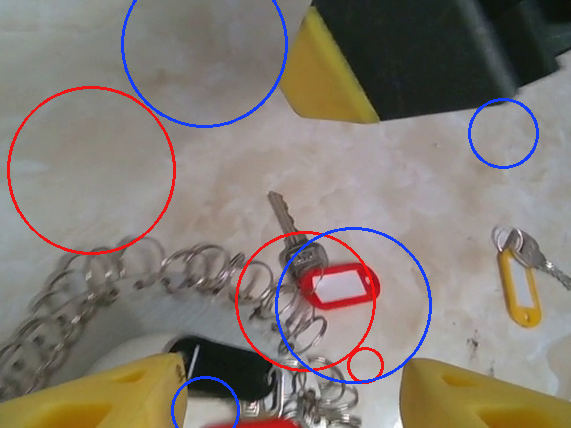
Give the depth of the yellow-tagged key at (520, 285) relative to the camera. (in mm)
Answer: 267 millimeters.
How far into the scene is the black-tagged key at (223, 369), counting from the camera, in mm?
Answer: 197 millimeters.
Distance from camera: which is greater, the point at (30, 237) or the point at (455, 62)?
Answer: The point at (30, 237).
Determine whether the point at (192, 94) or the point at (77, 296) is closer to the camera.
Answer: The point at (77, 296).
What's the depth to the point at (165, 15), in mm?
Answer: 275 millimeters.
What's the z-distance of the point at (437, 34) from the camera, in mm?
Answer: 106 millimeters.
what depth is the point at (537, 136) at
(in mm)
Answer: 328 millimeters.
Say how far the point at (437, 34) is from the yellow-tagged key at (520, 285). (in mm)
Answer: 210 millimeters.
